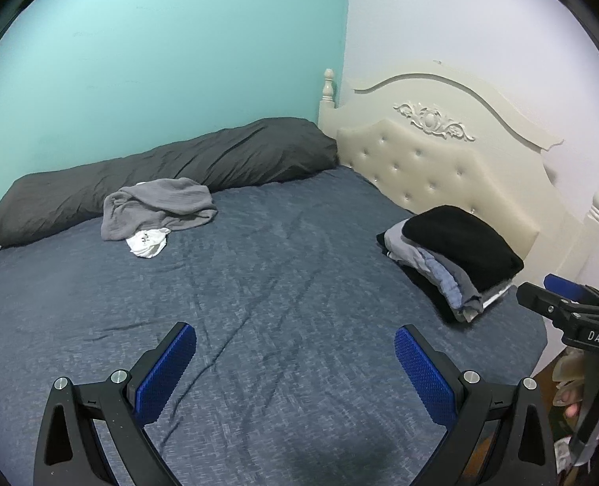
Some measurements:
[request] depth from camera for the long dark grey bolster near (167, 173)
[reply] 86.3cm.
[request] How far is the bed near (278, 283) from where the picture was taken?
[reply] 60.5cm.
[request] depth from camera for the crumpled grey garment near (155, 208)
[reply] 73.1cm.
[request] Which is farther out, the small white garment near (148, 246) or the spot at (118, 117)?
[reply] The spot at (118, 117).
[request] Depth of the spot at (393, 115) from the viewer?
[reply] 88.2cm.
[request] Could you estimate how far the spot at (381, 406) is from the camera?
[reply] 34.7cm.
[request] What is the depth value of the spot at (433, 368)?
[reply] 7.3cm.
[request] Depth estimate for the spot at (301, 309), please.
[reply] 54.6cm.
